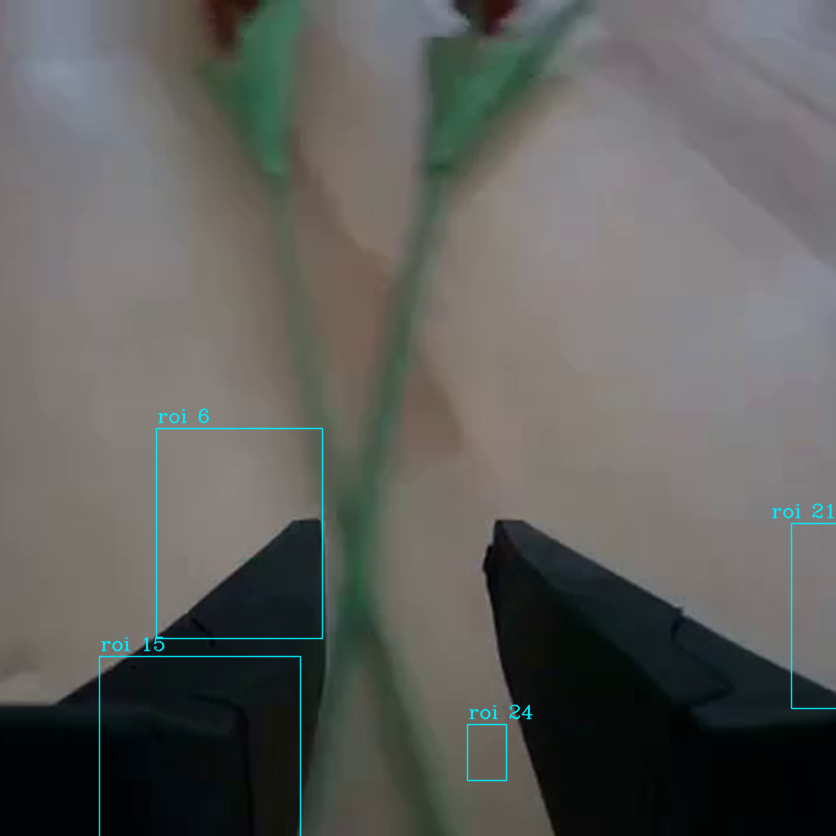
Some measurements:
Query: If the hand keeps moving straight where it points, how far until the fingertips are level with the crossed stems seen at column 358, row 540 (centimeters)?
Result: 3.3cm or so.
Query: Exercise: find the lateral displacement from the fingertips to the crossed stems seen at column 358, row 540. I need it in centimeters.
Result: 0.8cm left to line up with the crossed stems seen at column 358, row 540.
